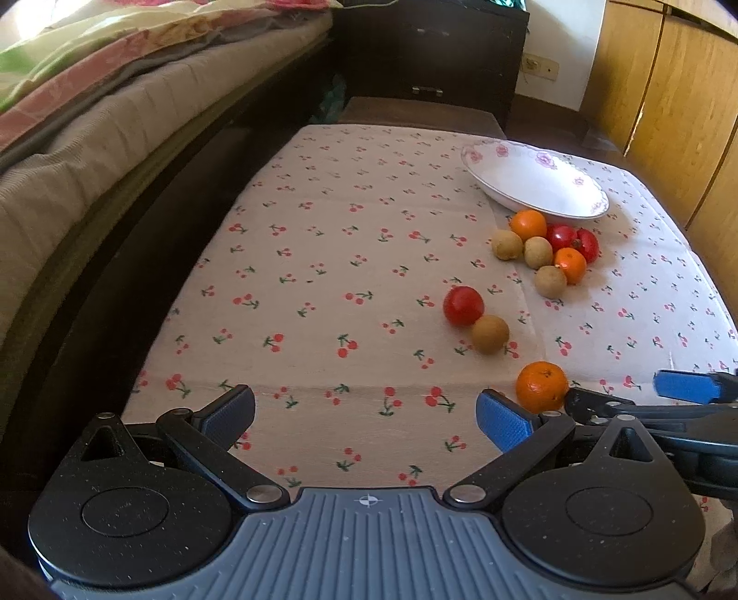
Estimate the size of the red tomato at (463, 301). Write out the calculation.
Real size ≈ 2.6 cm
Edges: (463, 286), (463, 326)
Size in the image = 326 - 286 = 40 px
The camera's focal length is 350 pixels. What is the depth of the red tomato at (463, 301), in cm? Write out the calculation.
Distance from the camera = focal length * real size / size in the image = 350 * 2.6 / 40 = 22.8 cm
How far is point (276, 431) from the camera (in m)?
0.180
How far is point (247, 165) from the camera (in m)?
0.384
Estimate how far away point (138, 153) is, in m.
0.204
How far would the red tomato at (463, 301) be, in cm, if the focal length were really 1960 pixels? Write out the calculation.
Distance from the camera = focal length * real size / size in the image = 1960 * 2.6 / 40 = 127.4 cm
